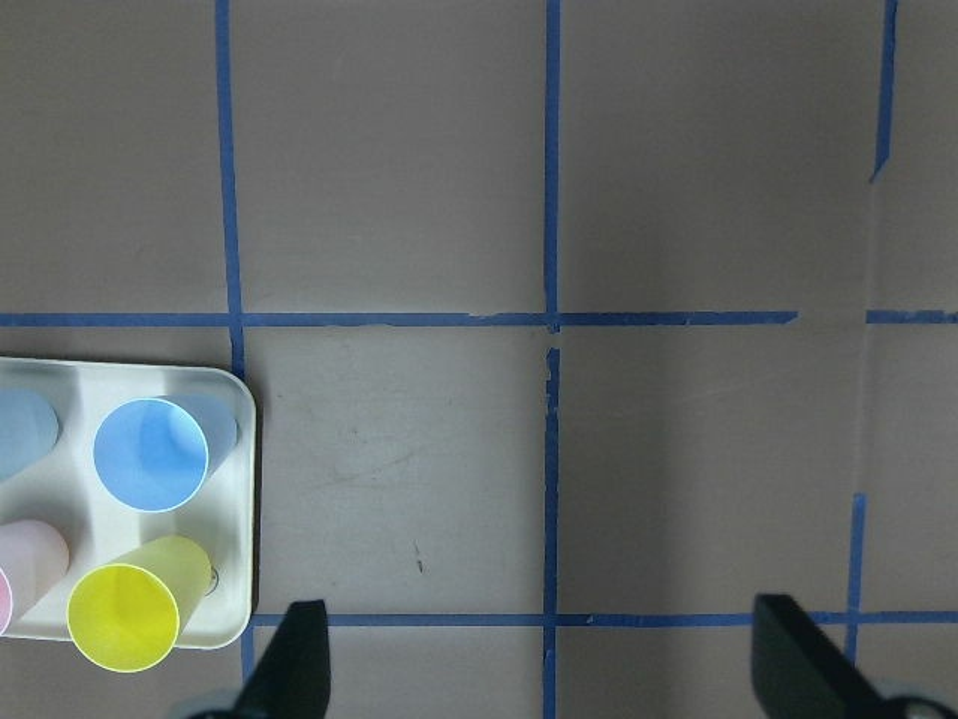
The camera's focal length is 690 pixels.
Prompt: How long is a straight line from the fingertips to the cup seen at (157, 445)? Answer in a sentence.
Response: That's about 425 mm.

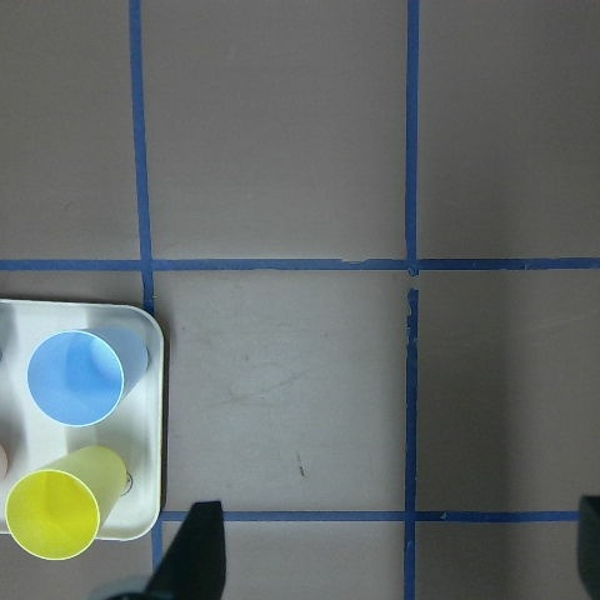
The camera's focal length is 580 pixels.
Prompt: How long is a straight line from the fingertips to the cup seen at (81, 369)? Answer in a sentence.
Response: That's about 423 mm.

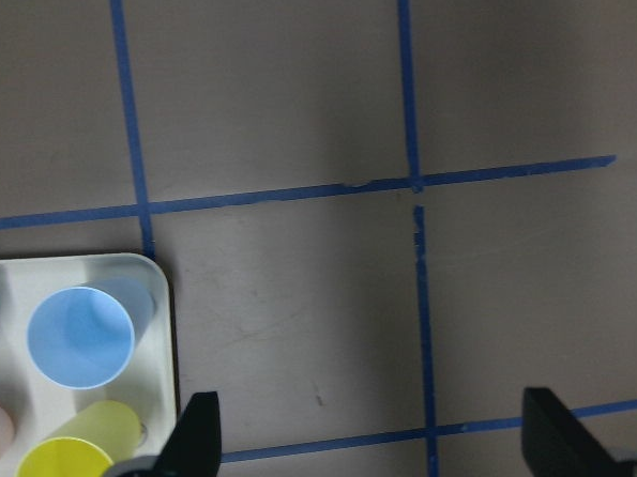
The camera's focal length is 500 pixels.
Prompt: How long is a straight line from the fingertips to the cup seen at (85, 332)? Answer in a sentence.
Response: That's about 328 mm.

